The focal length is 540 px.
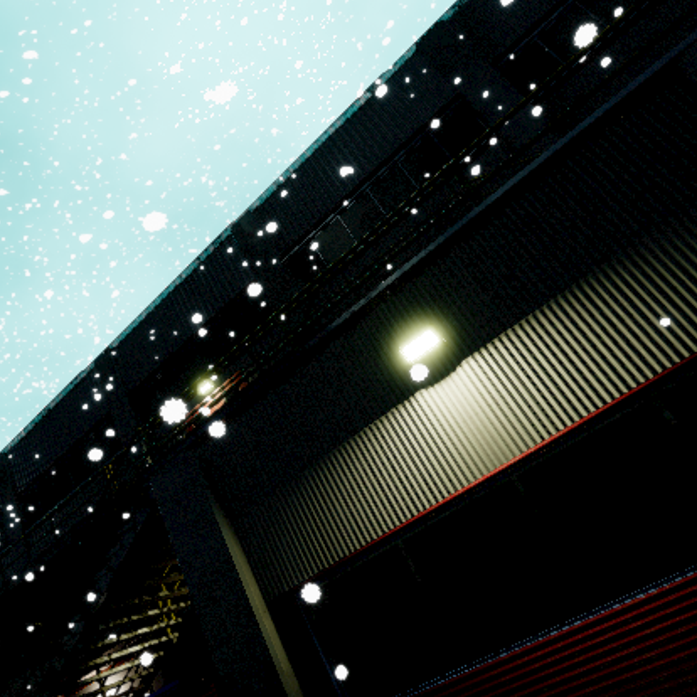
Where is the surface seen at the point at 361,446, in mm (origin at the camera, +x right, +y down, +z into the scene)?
(122, 1225, 6629)

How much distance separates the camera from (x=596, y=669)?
5160mm

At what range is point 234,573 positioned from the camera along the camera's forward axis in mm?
6777

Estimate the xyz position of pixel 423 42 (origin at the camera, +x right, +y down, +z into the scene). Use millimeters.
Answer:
(2063, -8937, 16876)

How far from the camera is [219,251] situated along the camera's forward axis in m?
19.2

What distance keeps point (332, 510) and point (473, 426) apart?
2.01 meters

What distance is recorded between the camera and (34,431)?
22116 millimetres

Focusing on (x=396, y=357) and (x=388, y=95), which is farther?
(x=388, y=95)

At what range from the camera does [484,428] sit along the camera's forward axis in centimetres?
606

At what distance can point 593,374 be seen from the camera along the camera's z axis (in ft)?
18.8

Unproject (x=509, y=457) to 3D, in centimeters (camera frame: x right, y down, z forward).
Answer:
(165, 116, 589)

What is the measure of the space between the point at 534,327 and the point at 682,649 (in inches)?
125

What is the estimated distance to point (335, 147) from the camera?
17.8 metres

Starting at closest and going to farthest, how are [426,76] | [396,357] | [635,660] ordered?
[635,660] < [396,357] < [426,76]

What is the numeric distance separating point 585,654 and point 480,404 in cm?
254

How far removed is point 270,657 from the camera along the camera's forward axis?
20.7 feet

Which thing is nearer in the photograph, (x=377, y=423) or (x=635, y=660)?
(x=635, y=660)

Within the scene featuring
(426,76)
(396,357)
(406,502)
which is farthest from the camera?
(426,76)

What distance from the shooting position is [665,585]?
511 cm

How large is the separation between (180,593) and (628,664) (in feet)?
27.3

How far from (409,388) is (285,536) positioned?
2.51 metres

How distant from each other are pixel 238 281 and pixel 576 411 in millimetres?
14505
